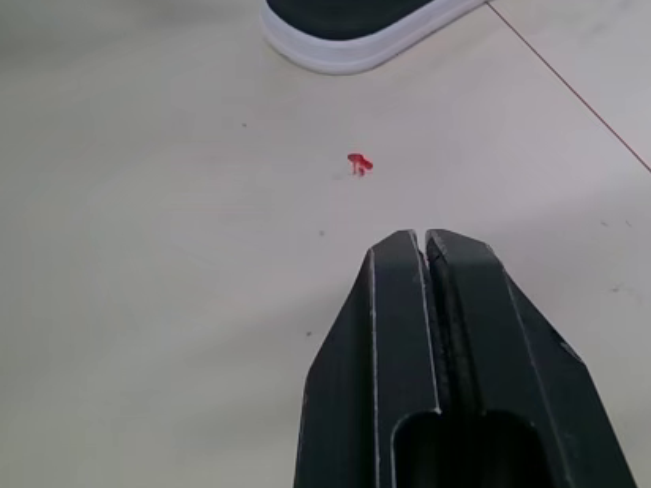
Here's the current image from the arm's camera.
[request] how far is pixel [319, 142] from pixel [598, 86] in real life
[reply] about 15.9 cm
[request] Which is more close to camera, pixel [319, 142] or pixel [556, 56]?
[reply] pixel [319, 142]
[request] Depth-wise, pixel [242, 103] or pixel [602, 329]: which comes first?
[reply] pixel [602, 329]
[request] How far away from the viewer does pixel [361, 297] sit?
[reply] about 7.9 cm
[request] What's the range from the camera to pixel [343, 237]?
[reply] about 25.7 cm
